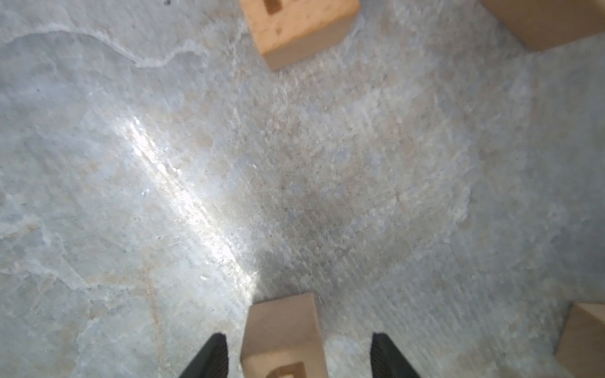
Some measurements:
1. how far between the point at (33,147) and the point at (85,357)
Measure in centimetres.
about 9.5 cm
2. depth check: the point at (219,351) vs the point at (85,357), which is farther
the point at (85,357)
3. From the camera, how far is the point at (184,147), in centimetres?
about 10.9 cm
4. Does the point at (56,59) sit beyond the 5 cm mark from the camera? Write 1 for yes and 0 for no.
1
